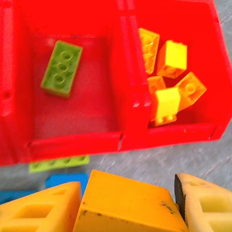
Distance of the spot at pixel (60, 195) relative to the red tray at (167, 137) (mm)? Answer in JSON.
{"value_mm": 168}
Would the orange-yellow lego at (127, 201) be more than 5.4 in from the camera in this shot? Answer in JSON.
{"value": false}
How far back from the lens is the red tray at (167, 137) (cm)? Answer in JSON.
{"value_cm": 22.3}
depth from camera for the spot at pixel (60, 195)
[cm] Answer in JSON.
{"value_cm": 7.6}
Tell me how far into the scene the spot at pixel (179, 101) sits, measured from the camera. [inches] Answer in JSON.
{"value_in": 9.6}
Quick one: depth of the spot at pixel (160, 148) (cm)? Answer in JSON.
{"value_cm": 26.2}
